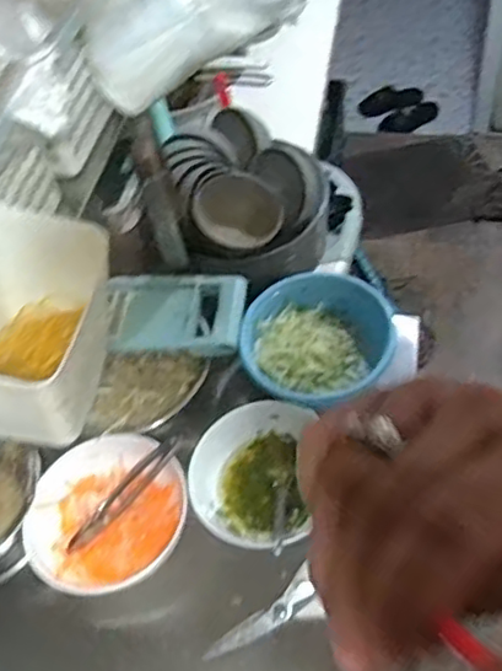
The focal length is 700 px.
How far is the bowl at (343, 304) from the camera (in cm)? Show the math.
Edge pixels: (238, 341), (398, 342)
Actual span ≈ 21.1 cm
Apparent span = √((398 - 238)² + (342 - 341)²) = 160 px
Distance = focal length × actual span / apparent span = 700 × 21.1 / 160 = 92.3 cm
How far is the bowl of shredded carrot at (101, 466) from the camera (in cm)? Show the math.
Edge pixels: (23, 518), (185, 518)
Actual span ≈ 18.4 cm
Apparent span = 185 - 23 = 162 px
Distance = focal length × actual span / apparent span = 700 × 18.4 / 162 = 79.5 cm
